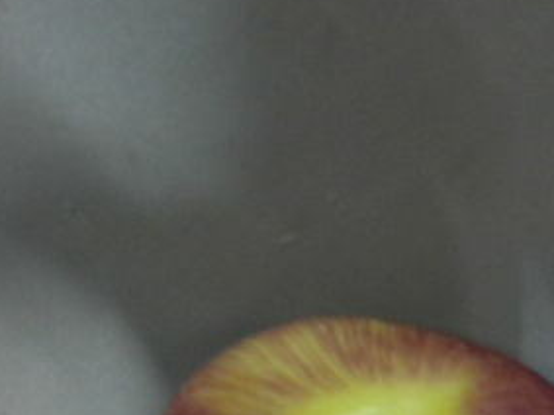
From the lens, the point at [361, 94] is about 0.151 m away.
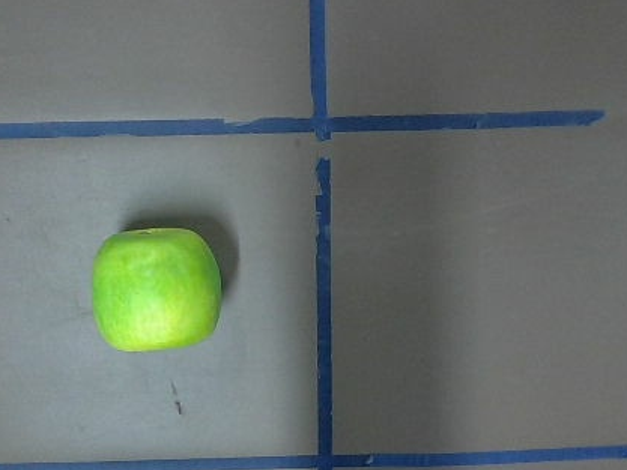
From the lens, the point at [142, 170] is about 0.449 m away.
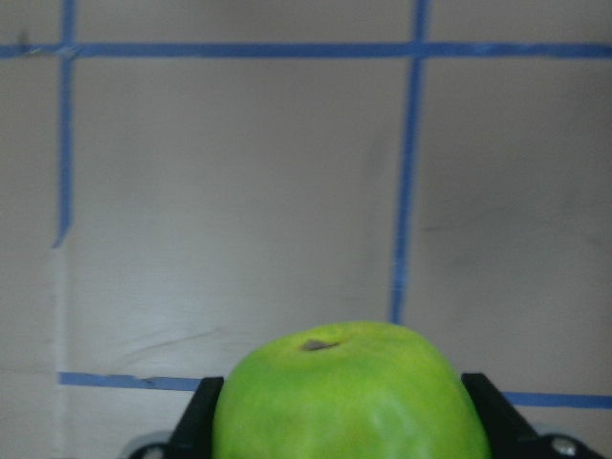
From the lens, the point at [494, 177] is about 0.300 m away.
